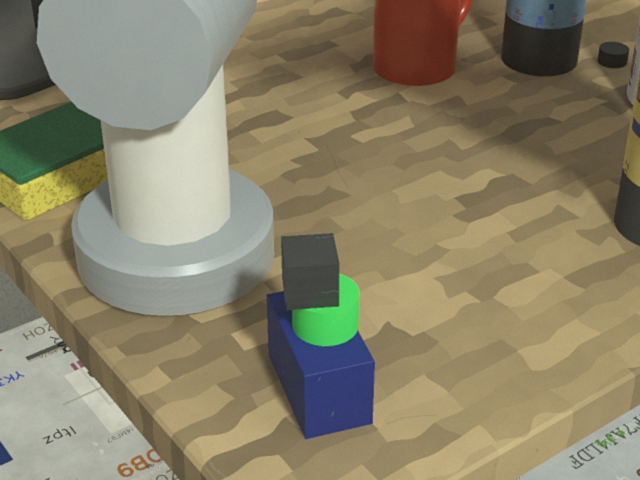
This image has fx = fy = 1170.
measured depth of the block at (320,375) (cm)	56.1
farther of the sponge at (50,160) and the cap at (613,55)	cap
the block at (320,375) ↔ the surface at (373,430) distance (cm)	4.9
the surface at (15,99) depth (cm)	87.0
